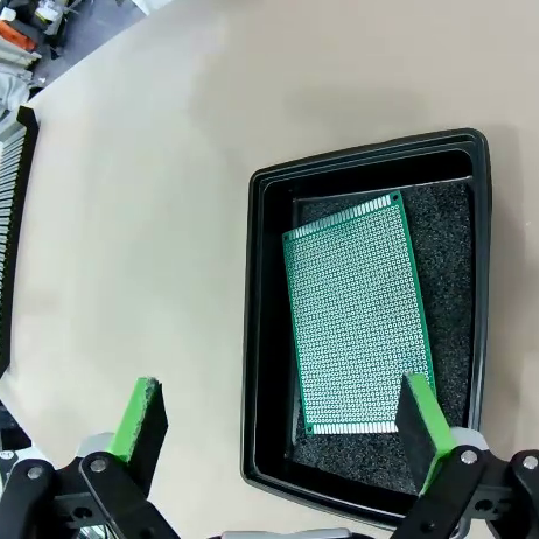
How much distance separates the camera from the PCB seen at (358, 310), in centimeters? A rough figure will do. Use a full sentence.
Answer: Looking through the camera, the PCB seen at (358, 310) is about 21 cm away.
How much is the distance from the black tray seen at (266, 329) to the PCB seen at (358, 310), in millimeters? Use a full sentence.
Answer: In the real scene, the black tray seen at (266, 329) and the PCB seen at (358, 310) are separated by 55 mm, point to point.
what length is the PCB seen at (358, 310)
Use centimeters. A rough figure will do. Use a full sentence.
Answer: At full length, the PCB seen at (358, 310) measures close to 12 cm.
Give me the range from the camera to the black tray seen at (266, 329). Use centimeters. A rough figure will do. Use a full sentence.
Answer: The camera sees the black tray seen at (266, 329) at a depth of 24 cm.
